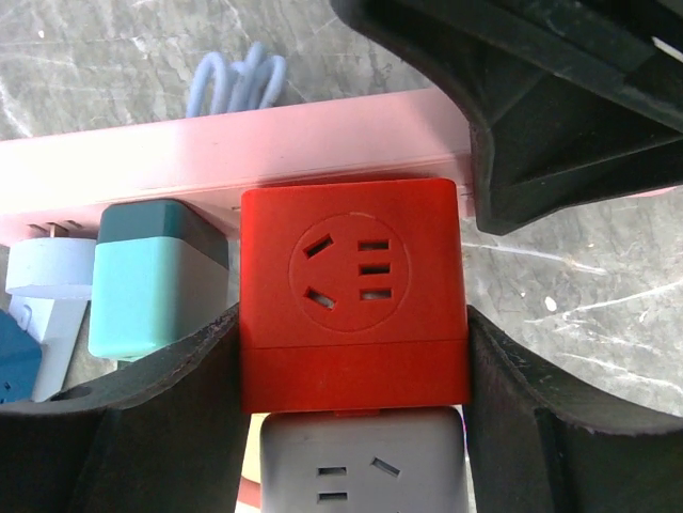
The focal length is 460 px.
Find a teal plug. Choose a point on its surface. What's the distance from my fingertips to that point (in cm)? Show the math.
Where the fingertips would meet: at (361, 313), depth ≈ 14.9 cm
Teal plug: at (160, 262), depth ≈ 13.3 cm
Ahead = object depth − fingertip depth = 13.3 − 14.9 = -1.6 cm
Right of the fingertips ≈ -5.8 cm
Down from the fingertips ≈ -1.7 cm
Total distance = √(ahead² + right² + down²) = √((-1.6)² + (-5.8)² + (-1.7)²) = 6.3 cm
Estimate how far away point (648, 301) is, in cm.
24.0
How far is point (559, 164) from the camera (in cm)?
11.9
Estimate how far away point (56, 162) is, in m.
0.14
